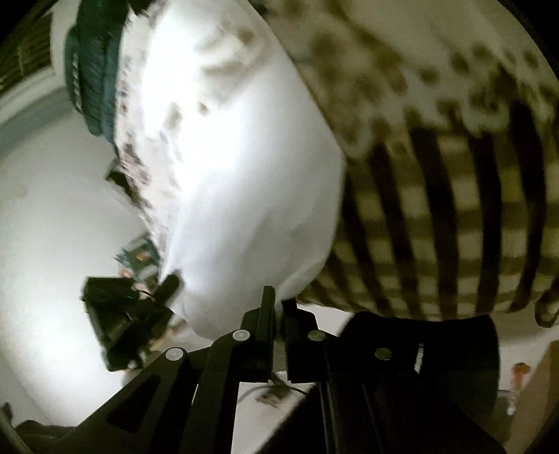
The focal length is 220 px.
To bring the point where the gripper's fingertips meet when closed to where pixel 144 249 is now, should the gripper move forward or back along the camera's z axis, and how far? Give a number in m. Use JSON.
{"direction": "forward", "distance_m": 1.164}

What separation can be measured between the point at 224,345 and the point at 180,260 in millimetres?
118

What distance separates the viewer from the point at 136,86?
0.362 metres

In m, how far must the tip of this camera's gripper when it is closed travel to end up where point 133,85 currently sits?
0.639

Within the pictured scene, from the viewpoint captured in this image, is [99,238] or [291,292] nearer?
[291,292]

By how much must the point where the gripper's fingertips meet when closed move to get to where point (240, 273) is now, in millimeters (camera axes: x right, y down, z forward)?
(-25, -13, 3)

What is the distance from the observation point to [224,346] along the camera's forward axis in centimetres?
6.7

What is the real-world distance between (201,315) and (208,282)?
0.031 metres

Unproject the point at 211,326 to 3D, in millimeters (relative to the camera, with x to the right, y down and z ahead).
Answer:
(-51, 69, 148)

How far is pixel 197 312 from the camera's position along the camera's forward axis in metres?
0.154

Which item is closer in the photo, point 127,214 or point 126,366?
point 126,366

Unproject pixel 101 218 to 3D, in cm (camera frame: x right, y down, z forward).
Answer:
(-159.7, -16.5, 145.4)

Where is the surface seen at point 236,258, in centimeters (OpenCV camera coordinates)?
(-2.7, 1.4, 13.3)

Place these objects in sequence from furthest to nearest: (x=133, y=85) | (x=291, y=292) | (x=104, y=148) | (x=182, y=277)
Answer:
(x=104, y=148) > (x=133, y=85) > (x=182, y=277) > (x=291, y=292)

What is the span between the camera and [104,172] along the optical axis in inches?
56.31

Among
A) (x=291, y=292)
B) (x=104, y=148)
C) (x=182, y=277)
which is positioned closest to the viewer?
(x=291, y=292)

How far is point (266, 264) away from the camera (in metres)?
0.122

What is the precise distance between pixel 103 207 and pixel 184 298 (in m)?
2.014

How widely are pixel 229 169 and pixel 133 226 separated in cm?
204.7

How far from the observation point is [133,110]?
1.406 feet

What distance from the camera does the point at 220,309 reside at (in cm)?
14.3

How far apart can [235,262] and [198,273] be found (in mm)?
40

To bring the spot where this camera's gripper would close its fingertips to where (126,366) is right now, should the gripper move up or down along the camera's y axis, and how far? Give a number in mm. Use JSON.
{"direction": "down", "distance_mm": 125}

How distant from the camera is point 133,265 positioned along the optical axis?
3.999 feet

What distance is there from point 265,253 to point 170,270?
4.12 inches

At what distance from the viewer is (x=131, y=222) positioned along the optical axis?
65.76 inches

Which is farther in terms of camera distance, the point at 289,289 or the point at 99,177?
the point at 99,177
